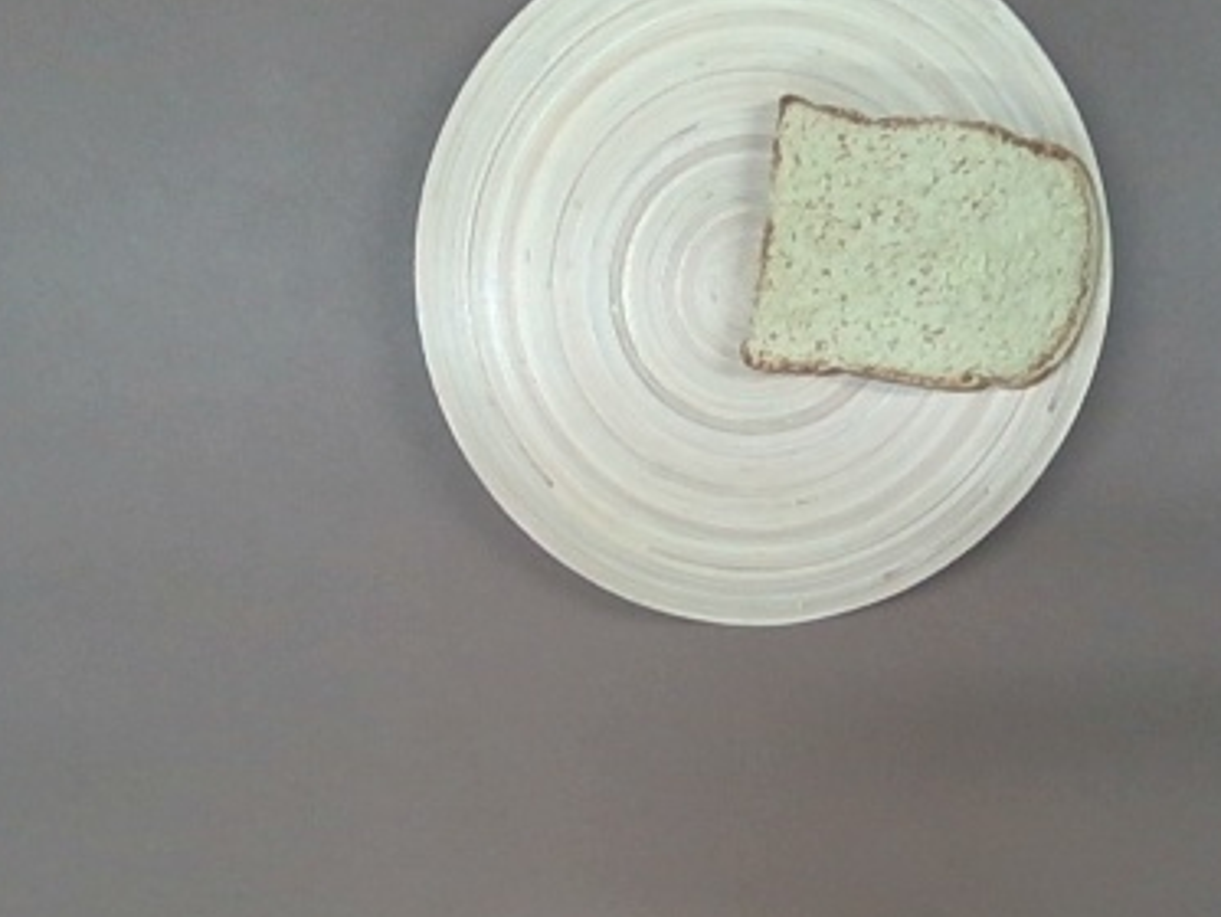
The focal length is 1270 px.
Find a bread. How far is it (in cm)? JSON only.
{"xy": [921, 247], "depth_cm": 54.2}
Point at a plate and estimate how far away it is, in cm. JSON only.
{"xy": [610, 293], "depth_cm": 58.1}
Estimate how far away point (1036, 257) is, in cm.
52.9
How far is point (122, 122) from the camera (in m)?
0.583
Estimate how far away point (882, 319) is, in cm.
55.3
